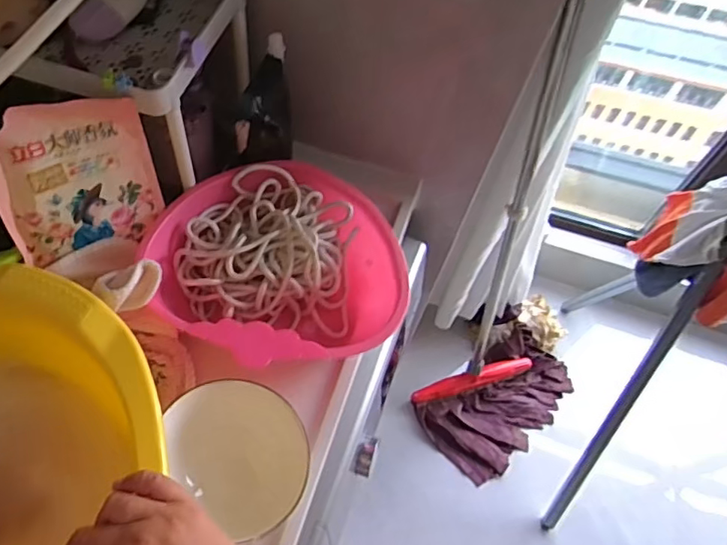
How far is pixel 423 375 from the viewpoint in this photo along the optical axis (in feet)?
5.557

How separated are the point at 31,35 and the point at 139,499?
0.270m

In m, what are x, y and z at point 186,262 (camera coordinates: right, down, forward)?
(-0.199, -0.011, 0.597)

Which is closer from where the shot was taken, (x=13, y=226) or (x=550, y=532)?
(x=13, y=226)

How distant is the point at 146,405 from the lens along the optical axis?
0.379 m

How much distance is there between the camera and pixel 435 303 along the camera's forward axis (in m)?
1.587

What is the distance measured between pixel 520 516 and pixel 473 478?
0.461 ft

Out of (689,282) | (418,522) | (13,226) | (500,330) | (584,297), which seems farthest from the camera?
(584,297)

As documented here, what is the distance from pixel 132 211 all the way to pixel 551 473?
1423 mm

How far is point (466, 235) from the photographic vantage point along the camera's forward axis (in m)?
1.403

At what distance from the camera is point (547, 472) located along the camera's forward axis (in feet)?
5.295

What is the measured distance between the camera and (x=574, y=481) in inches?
56.45

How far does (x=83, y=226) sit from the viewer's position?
0.549m

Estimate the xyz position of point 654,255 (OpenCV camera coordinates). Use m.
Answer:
(0.545, -0.034, 1.170)

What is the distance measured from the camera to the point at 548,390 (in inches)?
67.54

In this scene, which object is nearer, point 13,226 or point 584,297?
point 13,226

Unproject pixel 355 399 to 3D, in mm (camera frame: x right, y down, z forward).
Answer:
(-12, 147, 653)

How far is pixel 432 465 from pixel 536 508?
0.280m

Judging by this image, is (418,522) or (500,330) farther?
(500,330)

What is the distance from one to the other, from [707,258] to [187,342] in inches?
36.54

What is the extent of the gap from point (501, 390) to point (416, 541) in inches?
18.75

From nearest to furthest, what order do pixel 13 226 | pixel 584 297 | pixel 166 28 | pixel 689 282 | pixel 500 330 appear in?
pixel 13 226
pixel 166 28
pixel 689 282
pixel 500 330
pixel 584 297

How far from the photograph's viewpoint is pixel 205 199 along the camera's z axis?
61.5cm
